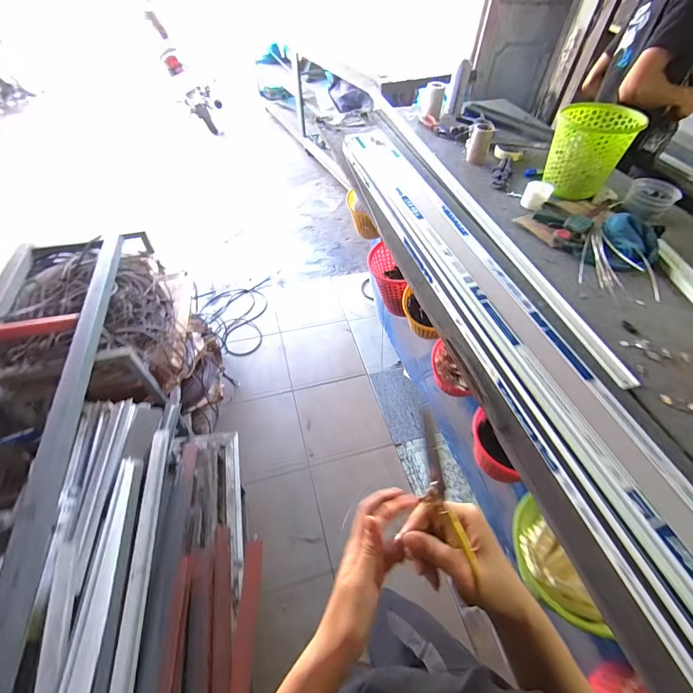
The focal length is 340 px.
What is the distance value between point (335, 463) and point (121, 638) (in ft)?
3.500

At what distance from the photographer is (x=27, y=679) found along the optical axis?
2.182ft

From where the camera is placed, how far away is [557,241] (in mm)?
886

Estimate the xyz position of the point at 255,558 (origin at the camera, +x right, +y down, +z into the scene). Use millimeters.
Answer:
(-246, 575, 928)

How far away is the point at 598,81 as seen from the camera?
167.0 centimetres

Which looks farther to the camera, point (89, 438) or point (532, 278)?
point (89, 438)

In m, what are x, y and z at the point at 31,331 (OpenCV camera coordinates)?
(-0.952, -0.046, 1.033)

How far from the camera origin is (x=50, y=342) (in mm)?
1067

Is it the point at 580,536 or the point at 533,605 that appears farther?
the point at 580,536

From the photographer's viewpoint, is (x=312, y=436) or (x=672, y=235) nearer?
(x=672, y=235)

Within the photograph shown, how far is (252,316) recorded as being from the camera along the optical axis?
2.286 m

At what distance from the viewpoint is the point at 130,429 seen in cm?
101.3

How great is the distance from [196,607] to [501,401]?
81.6 centimetres

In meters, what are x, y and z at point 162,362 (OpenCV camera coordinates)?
(-0.666, 0.057, 1.236)

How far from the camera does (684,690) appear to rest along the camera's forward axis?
0.379 metres

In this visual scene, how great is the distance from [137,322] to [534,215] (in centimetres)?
132.0

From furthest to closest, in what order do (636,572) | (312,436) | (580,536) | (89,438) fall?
(312,436) > (89,438) > (580,536) > (636,572)

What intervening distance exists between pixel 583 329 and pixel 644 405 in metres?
0.173

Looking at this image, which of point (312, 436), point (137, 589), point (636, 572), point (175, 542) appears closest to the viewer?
point (636, 572)

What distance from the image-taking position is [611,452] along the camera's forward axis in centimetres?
51.5

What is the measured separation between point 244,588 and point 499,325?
35.03 inches

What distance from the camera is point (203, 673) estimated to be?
72.3cm

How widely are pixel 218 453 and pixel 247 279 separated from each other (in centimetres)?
179.6
